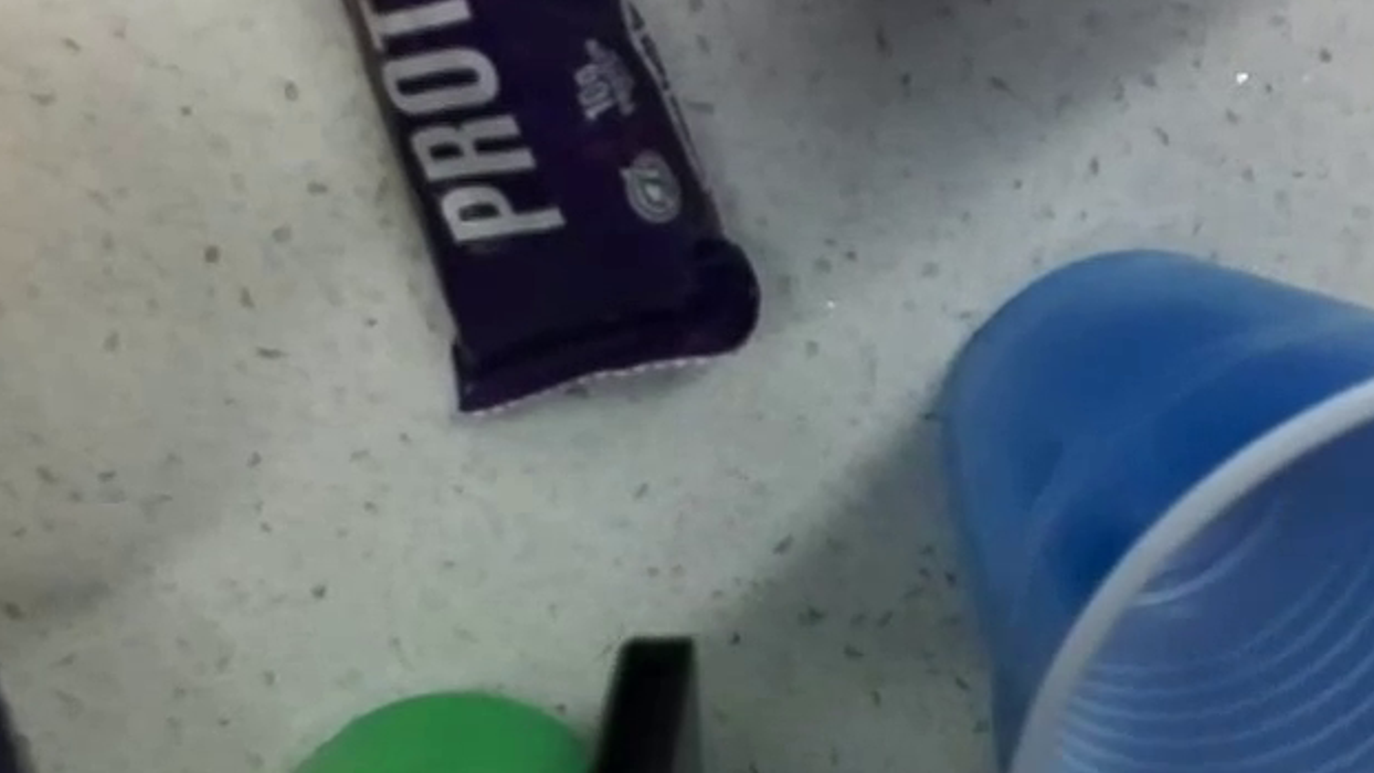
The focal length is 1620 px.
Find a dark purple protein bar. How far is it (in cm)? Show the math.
Position in the image: (595, 272)
Edges: (374, 80), (623, 0)
Apparent size = sqrt((623 - 374)**2 + (80 - 0)**2) = 262 px
Real size ~ 3.2 cm
Distance from the camera = focal length * real size / apparent size = 1620 * 3.2 / 262 = 19.8 cm
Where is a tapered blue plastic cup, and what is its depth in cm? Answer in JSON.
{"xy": [1311, 504], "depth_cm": 23.9}
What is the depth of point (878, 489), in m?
0.255
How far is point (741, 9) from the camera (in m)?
0.226
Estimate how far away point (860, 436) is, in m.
0.252
